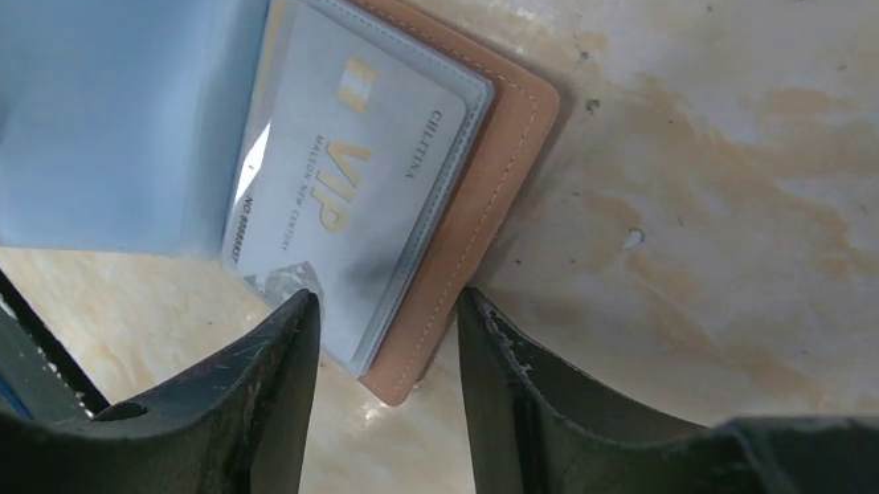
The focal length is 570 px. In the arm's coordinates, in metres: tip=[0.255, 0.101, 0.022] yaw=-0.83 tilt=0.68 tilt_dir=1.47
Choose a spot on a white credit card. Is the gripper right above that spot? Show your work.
White credit card: at (358, 122)
Going straight down, the gripper lands at: (392, 296)
Offset right in the image ~ -0.011 m
Offset up in the image ~ 0.046 m
Image right, in the arm's axes = (cos(yaw), sin(yaw)) = (cos(-0.83), sin(-0.83)) = (0.675, -0.738)
Image up, in the arm's axes = (-sin(yaw), cos(yaw)) = (0.738, 0.675)
Move = offset right * image right + offset up * image up = -0.011 * (0.675, -0.738) + 0.046 * (0.738, 0.675) = (0.027, 0.039) m
New position = tip + move = (0.255, 0.101) + (0.027, 0.039) = (0.282, 0.140) m
Length of the move = sqrt(0.027**2 + 0.039**2) = 0.047 m
Lined up (within 0.02 m)? 0.047 >= 0.02, so no
